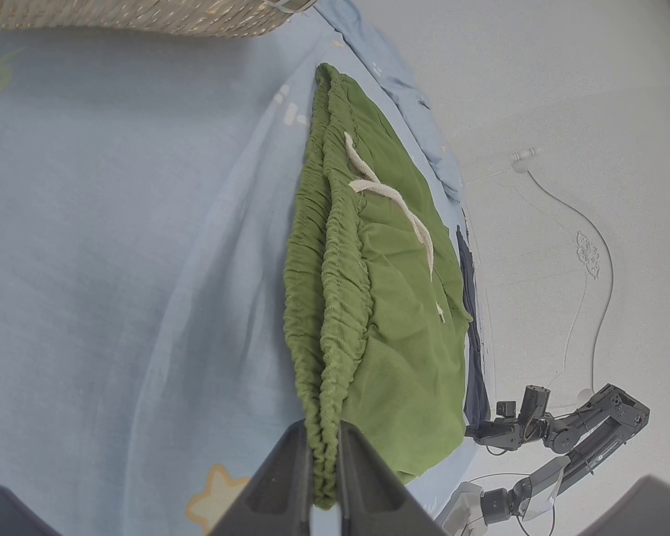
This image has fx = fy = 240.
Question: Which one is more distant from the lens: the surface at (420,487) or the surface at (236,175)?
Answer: the surface at (420,487)

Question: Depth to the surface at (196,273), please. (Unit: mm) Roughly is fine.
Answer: 88 mm

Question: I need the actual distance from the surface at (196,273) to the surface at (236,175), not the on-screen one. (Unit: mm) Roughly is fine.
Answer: 59 mm

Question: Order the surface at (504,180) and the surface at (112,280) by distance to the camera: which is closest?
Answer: the surface at (112,280)

